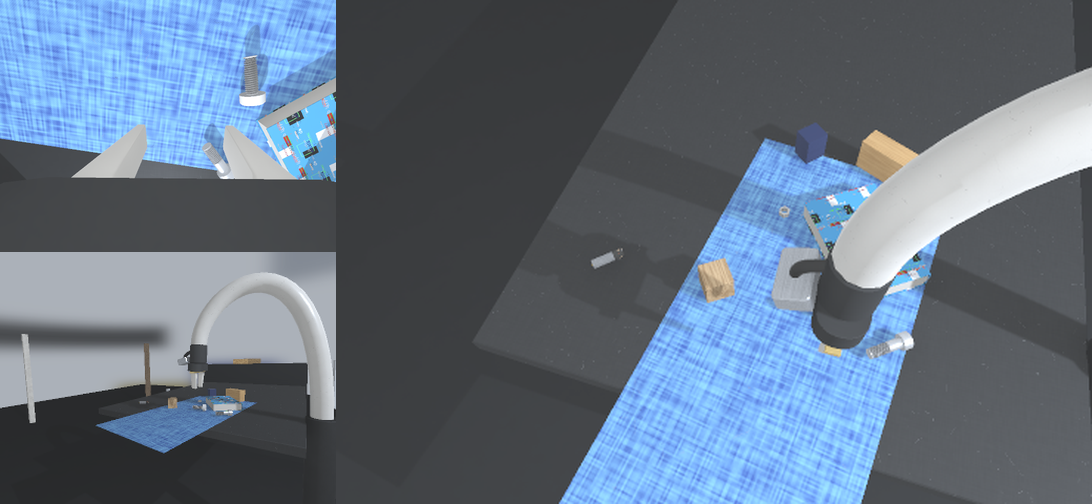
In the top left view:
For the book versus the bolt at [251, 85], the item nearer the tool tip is the bolt.
